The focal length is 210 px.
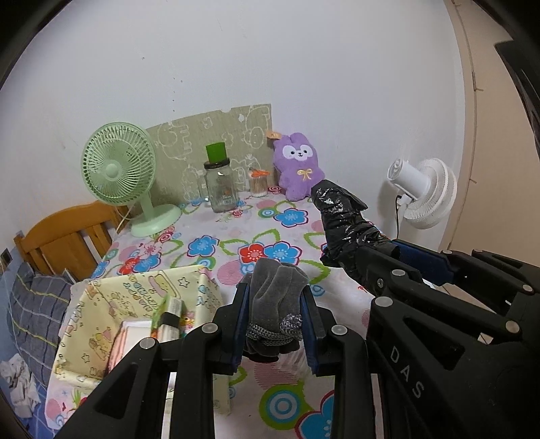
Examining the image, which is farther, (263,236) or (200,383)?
(263,236)

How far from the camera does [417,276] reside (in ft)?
0.266

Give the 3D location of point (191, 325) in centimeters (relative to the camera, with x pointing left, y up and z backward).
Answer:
(10.2, -11.3, -23.2)

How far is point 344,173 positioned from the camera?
28.54 inches

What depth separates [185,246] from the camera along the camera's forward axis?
0.443 meters

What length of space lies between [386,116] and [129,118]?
921mm

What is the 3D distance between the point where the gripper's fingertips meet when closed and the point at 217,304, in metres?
0.127

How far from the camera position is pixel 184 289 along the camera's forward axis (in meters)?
0.236

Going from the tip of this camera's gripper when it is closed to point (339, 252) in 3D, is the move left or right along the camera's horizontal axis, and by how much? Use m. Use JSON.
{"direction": "right", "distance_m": 0.051}

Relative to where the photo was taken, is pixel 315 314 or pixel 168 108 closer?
pixel 315 314

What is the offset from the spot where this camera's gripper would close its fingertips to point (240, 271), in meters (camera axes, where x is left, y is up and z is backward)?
(0.056, -0.028, -0.230)

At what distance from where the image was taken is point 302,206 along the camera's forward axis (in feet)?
1.793

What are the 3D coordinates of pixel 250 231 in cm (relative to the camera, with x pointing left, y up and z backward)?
(4.8, 1.0, -46.9)

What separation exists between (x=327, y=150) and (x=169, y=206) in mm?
563

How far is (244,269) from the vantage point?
1.193ft

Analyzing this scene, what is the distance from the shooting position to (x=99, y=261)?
0.689 metres

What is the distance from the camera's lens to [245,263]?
1.234 feet

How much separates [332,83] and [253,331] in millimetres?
741

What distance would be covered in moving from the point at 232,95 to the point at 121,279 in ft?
1.893

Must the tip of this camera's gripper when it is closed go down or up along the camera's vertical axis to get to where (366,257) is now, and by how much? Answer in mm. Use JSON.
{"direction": "up", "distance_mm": 21}

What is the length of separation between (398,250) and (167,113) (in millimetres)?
683

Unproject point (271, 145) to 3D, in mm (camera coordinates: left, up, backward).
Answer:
(2, 292, -629)

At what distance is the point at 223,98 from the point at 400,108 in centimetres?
68.0

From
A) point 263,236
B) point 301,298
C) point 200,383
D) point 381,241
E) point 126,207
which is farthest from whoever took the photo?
point 126,207

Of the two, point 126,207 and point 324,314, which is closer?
point 324,314

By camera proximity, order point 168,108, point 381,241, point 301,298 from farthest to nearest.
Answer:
1. point 168,108
2. point 381,241
3. point 301,298

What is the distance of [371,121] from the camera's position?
62.6 centimetres
